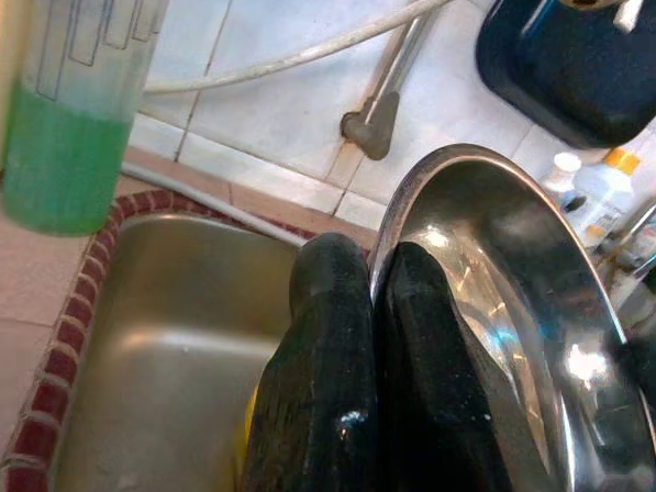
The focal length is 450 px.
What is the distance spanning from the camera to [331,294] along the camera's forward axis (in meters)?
0.076

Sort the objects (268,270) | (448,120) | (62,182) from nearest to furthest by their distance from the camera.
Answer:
(62,182) → (268,270) → (448,120)

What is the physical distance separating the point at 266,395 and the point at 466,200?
0.436 feet

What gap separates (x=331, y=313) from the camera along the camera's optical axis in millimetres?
70

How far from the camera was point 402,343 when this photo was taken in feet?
0.225

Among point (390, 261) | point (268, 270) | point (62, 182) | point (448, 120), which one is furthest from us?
point (448, 120)

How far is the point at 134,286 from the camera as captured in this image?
37.8 centimetres

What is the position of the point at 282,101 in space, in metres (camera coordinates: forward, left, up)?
(0.459, 0.047, 0.151)

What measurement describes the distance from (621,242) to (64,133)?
0.734m

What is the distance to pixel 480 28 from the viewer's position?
1.553ft

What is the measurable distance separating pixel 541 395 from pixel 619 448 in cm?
3.6

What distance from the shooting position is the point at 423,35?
451mm

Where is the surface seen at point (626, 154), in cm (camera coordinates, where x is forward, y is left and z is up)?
(55.9, -38.7, 11.9)

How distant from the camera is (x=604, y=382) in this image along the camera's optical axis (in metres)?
0.200

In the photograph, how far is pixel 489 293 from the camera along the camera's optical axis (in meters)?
0.201

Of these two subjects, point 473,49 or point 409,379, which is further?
point 473,49

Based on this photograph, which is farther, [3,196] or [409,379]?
[3,196]

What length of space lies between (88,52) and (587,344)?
0.291 m

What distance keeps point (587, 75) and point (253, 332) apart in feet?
1.537

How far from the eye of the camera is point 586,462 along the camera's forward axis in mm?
188

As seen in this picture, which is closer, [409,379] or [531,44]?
[409,379]

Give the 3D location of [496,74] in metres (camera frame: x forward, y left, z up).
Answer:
(0.484, -0.187, 0.192)

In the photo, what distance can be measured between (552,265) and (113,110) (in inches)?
9.85
